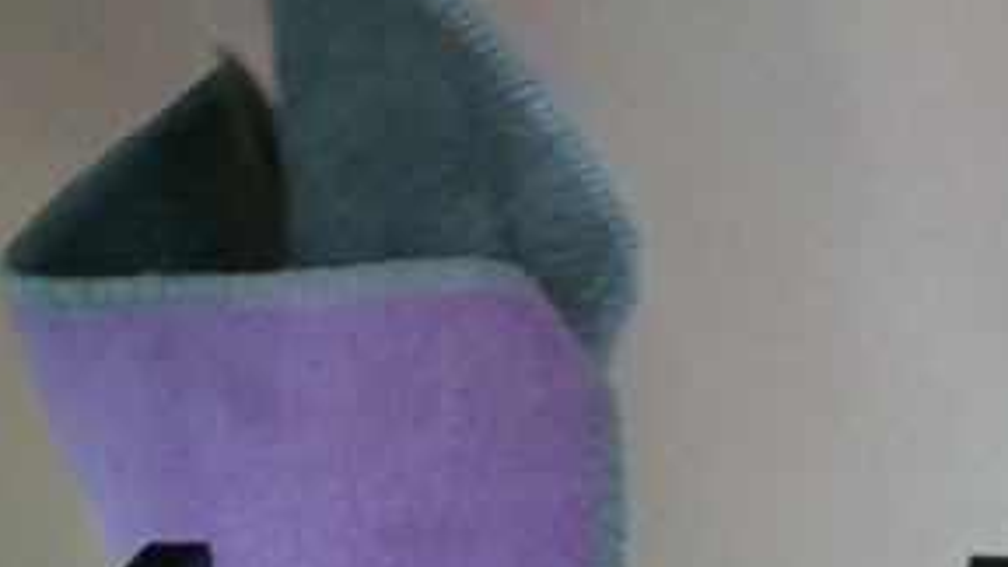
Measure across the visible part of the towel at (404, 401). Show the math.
Real size: about 9.2 cm
Opposite edges: (123, 553), (638, 276)
Size in the image = sqrt((638 - 123)^2 + (553 - 276)^2) = 585 px
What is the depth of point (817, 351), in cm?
56.1
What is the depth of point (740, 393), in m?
0.572
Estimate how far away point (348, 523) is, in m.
0.200
